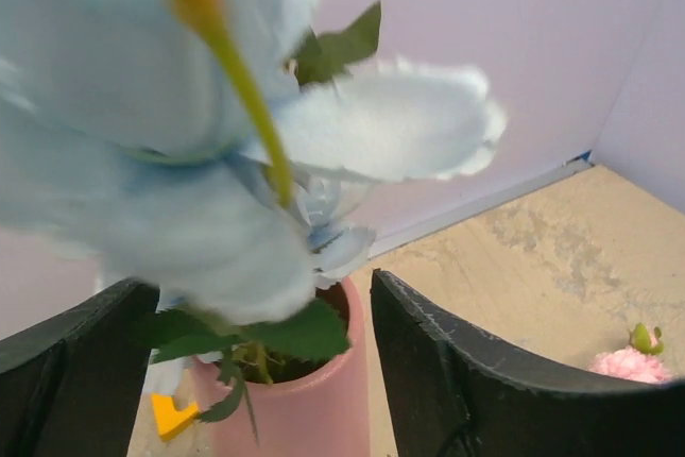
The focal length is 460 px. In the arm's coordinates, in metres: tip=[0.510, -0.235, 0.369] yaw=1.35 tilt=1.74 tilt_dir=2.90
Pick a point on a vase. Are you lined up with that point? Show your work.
Vase: pixel (310, 409)
Going straight down, the gripper lands at: (281, 391)
Gap right in the image ≈ 0.011 m
Gap up in the image ≈ -0.001 m
Image right, in the arm's axes = (cos(yaw), sin(yaw)) = (cos(1.35), sin(1.35)) = (0.219, 0.976)
Image up, in the arm's axes = (-sin(yaw), cos(yaw)) = (-0.976, 0.219)
Move = gap right × image right + gap up × image up = 0.011 × (0.219, 0.976) + (-0.001) × (-0.976, 0.219) = (0.003, 0.011) m
New position = tip + move = (0.510, -0.235) + (0.003, 0.011) = (0.513, -0.224) m
Length of the move = √(0.003² + 0.011²) = 0.011 m
Lined up (within 0.02 m)? 0.011 < 0.02, so yes
